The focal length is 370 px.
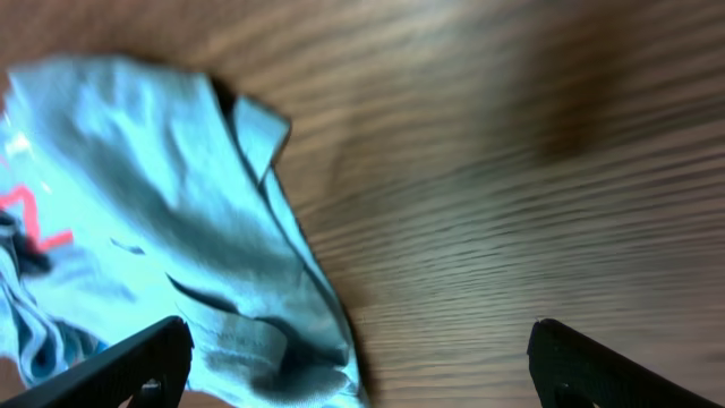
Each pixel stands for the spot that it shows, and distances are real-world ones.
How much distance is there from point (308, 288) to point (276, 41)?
0.344 feet

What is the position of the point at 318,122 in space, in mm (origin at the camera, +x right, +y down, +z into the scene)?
(-15, -30, 139)

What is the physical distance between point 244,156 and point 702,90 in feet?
0.480

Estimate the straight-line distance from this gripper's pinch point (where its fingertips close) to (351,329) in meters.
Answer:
0.098

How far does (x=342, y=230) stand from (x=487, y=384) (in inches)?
4.09

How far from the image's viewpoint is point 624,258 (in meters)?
0.128

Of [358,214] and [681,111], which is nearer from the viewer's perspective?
[681,111]

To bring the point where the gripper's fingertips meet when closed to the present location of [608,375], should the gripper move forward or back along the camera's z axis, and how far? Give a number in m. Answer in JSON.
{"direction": "back", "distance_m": 0.028}

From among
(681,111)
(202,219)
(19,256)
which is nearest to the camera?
(681,111)

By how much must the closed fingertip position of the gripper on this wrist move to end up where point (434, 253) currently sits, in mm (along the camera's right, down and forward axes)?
(31, -14, 56)

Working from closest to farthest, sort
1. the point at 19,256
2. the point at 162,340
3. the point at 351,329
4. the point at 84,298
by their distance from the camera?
the point at 162,340, the point at 351,329, the point at 84,298, the point at 19,256

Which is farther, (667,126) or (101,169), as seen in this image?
(101,169)

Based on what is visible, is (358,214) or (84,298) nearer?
(358,214)

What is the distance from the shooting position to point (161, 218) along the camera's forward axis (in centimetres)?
14.0

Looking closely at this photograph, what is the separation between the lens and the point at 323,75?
0.428 ft

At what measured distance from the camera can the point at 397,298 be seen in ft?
0.554

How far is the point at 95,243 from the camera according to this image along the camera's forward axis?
20.4 centimetres

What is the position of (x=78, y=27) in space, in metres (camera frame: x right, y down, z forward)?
(-0.118, -0.074, 0.153)

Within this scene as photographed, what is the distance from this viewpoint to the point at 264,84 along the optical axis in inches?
5.48

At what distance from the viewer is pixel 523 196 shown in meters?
0.128

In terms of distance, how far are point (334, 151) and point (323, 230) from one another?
0.039 m

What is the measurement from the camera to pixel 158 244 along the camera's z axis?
138mm

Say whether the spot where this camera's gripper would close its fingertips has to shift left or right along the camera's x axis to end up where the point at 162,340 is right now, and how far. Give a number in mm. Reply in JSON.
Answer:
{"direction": "left", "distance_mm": 44}

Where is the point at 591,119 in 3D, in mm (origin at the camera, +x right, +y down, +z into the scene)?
(71, -25, 111)

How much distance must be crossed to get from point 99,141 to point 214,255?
0.192ft

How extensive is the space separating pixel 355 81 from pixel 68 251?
0.207 metres

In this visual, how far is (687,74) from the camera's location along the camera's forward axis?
0.324 feet
